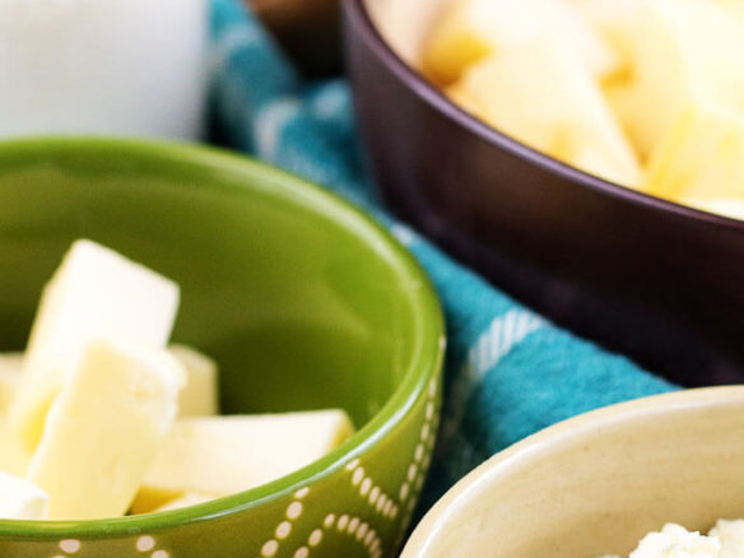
**Question:** distance camera the butter cube at (237, 452)
Give it in cm. Answer in a sentence.
**Answer:** From the viewpoint of this photo, the butter cube at (237, 452) is 35 cm away.

**Question:** Which sits in front relative to the camera, the surface at (342, 483) or the surface at (36, 250)? Answer in a sentence.
**Answer:** In the comparison between the surface at (342, 483) and the surface at (36, 250), the closer to the camera is the surface at (342, 483).

**Question:** Does the gap between the lens and the surface at (391, 436) exceed 40 cm?
**Answer:** No.

**Question:** What depth does the camera see the surface at (480, 534) at? Give it in cm. Answer in a sentence.
**Answer:** Looking through the camera, the surface at (480, 534) is about 31 cm away.

